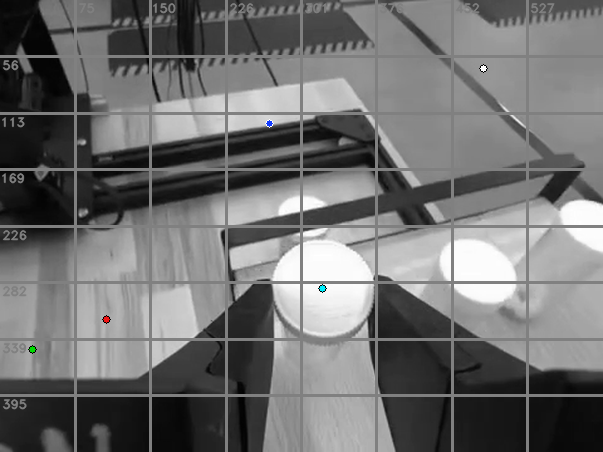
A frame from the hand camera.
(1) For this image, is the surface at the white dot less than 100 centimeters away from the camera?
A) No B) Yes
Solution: A
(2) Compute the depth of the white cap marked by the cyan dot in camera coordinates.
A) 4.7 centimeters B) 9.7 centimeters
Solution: B
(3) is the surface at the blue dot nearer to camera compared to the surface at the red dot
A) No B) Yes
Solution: A
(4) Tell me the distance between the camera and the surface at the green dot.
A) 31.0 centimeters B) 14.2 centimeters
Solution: A
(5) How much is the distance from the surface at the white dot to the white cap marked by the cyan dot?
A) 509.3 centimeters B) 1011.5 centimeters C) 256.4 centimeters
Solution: C
